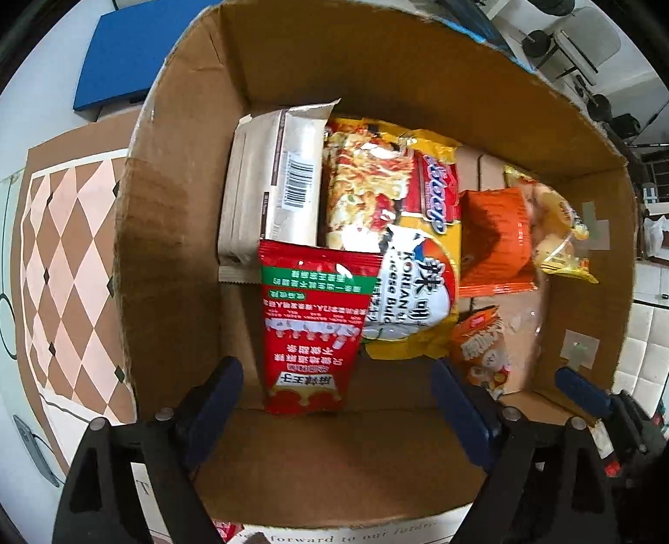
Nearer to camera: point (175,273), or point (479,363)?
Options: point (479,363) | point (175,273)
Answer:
point (175,273)
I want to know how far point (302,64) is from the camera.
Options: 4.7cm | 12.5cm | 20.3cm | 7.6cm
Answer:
12.5cm
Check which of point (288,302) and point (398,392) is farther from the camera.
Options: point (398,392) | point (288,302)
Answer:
point (398,392)
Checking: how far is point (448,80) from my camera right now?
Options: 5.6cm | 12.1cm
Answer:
12.1cm
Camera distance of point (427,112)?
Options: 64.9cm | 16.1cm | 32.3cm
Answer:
16.1cm
